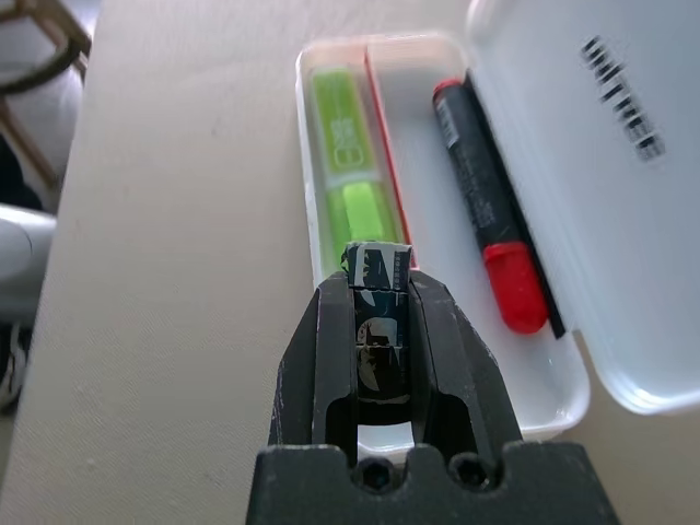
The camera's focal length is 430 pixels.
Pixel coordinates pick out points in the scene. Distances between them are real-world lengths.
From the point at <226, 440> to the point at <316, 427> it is 3.7 in.
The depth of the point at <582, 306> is 5.9 in.
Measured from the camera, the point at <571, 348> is 6.2 in away.
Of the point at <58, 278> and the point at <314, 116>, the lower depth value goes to the point at <58, 278>.
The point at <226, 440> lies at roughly 6.0 in from the camera.
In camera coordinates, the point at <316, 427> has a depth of 2.9 in.
